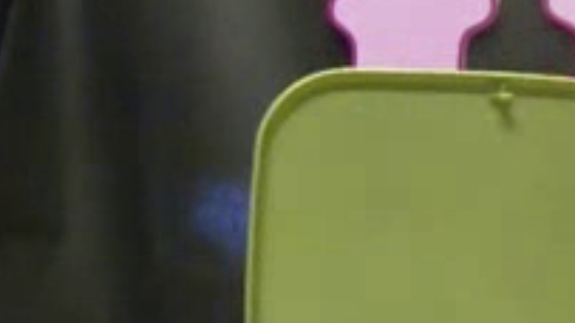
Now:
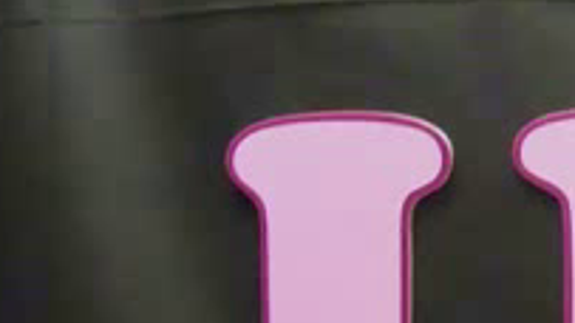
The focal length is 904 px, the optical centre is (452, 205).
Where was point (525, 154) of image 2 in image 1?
[551, 2]
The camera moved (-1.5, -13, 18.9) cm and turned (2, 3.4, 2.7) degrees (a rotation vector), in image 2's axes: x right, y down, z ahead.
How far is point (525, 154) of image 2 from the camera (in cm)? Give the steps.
Same point in image 1: (551, 2)
Lens distortion: too large to triangulate
Estimated depth ≈ 56.6 cm
